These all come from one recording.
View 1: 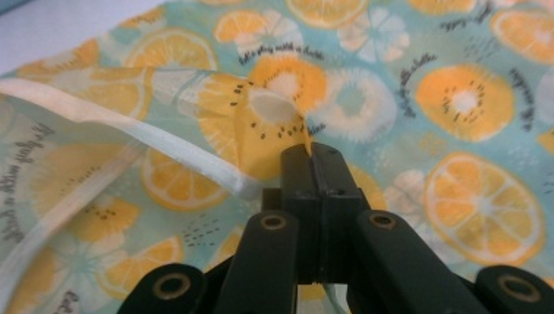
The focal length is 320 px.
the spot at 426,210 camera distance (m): 0.138
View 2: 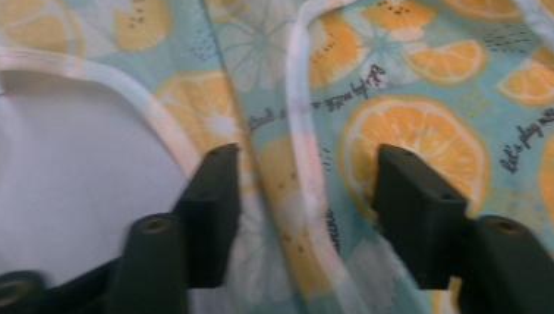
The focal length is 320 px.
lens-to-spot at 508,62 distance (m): 0.128
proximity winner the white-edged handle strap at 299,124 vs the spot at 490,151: white-edged handle strap at 299,124
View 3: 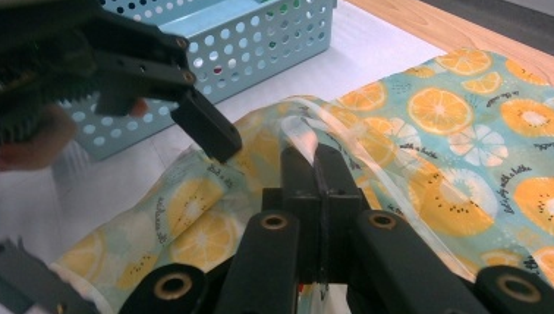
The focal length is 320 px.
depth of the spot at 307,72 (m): 0.334
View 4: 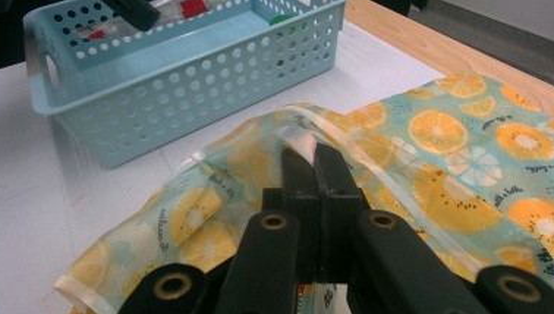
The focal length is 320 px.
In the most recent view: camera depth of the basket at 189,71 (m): 0.268
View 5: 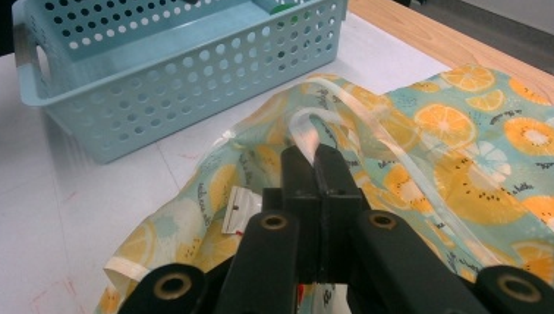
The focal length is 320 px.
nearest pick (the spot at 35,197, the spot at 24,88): spot at 24,88
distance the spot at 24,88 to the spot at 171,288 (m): 0.241
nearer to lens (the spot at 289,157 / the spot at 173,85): spot at 289,157
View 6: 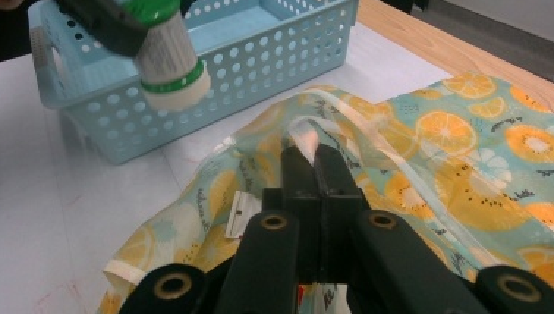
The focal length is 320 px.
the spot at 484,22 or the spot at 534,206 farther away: spot at 484,22
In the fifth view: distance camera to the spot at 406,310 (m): 0.050
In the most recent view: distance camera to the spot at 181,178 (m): 0.280
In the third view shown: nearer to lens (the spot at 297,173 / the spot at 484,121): spot at 297,173
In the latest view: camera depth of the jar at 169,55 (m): 0.163
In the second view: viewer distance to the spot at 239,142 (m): 0.100
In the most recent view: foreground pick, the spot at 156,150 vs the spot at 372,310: spot at 372,310
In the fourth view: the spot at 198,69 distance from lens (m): 0.272
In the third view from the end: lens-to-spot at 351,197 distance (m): 0.079
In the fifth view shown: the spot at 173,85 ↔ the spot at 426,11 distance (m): 1.853
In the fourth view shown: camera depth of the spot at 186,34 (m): 0.446
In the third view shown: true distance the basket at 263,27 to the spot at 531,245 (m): 0.257
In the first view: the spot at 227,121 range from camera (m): 0.147
